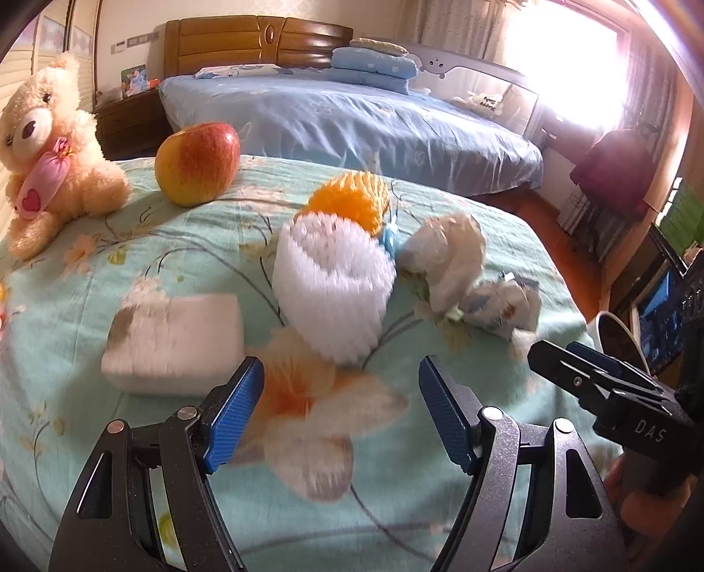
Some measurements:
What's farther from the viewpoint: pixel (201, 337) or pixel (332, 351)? Pixel (332, 351).
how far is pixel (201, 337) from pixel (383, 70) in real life ~1737 mm.
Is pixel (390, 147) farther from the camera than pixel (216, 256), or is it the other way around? Pixel (390, 147).
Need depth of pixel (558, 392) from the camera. ~147 mm.
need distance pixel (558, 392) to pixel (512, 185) ~1229 mm.
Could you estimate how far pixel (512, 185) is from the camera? ~1024 mm.
